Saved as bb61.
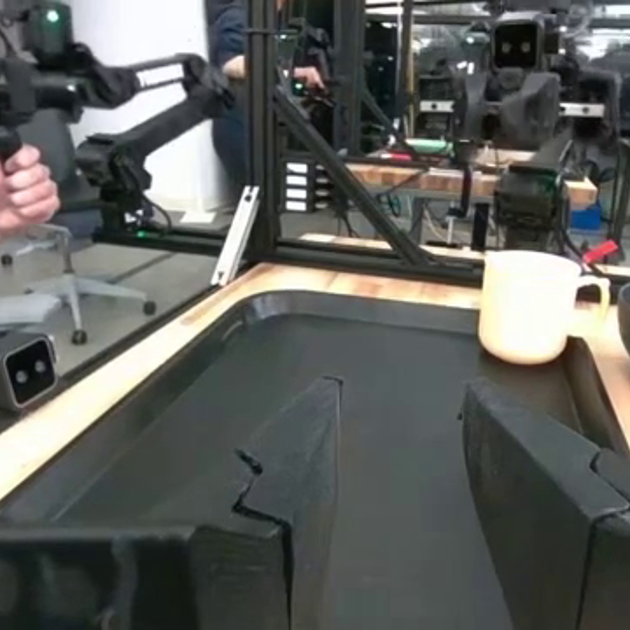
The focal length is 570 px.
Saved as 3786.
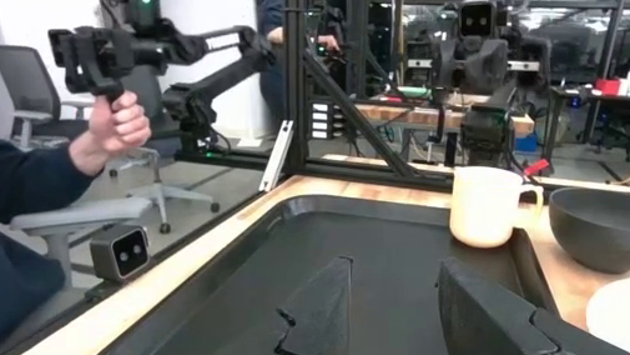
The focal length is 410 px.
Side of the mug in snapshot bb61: right.
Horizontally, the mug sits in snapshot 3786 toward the right.
